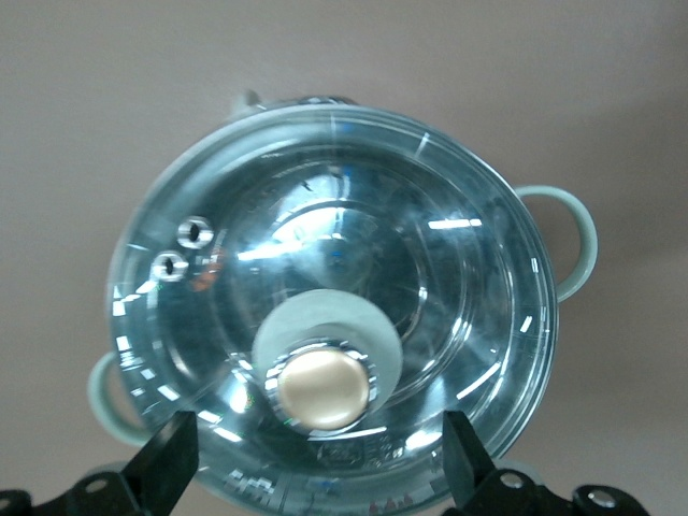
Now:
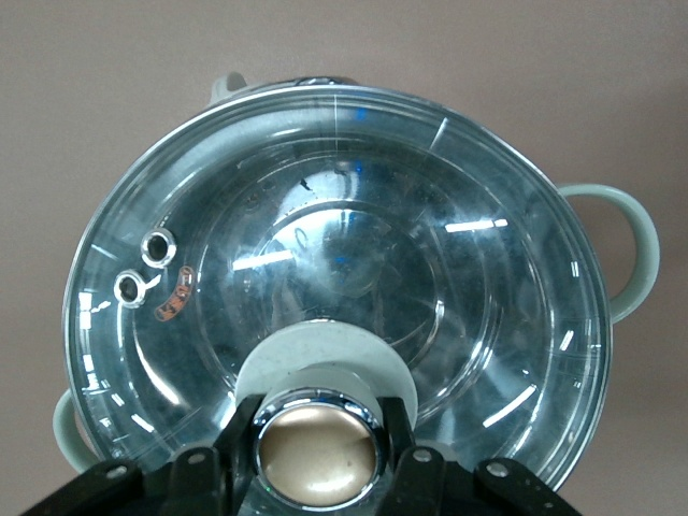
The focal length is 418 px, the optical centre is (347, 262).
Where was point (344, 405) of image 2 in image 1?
[344, 351]
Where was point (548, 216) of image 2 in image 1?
[510, 216]
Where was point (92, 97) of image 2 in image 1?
[116, 107]
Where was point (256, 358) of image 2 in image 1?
[272, 320]
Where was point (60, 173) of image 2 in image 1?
[84, 175]
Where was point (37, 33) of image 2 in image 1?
[69, 51]
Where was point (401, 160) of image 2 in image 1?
[391, 167]
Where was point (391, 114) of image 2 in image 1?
[383, 130]
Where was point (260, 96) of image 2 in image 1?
[279, 114]
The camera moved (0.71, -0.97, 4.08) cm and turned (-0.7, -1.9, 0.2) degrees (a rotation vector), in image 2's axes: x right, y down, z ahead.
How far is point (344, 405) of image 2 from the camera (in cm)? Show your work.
In image 1: (344, 351)
Lens distortion: small
Without the rotation = (344, 351) rotated by (0.7, 1.9, -0.2) degrees = (358, 346)
Shift in y = 346 - 405 = -59 px
Pixels from centre = 346 - 262 = 84 px
Depth = (focal length · move down - pixels from centre · move ahead) / shift = (418 · (-0.97) - 84 · 4.08) / (-59) = (-405.46 - 342.72) / (-59) = -748.18 / (-59) = 12.7 cm
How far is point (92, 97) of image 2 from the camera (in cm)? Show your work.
In image 1: (116, 107)
Lens distortion: small
Without the rotation = (116, 107) rotated by (0.7, 1.9, -0.2) degrees = (132, 105)
Shift in x = 132 - 92 = 40 px
Pixels from centre = 132 - 347 = -215 px
Depth = (focal length · move right - pixels from centre · move ahead) / shift = (418 · 0.71 - (-215) · 4.08) / 40 = (296.78 - (-877.2)) / 40 = 1173.98 / 40 = 29.3 cm
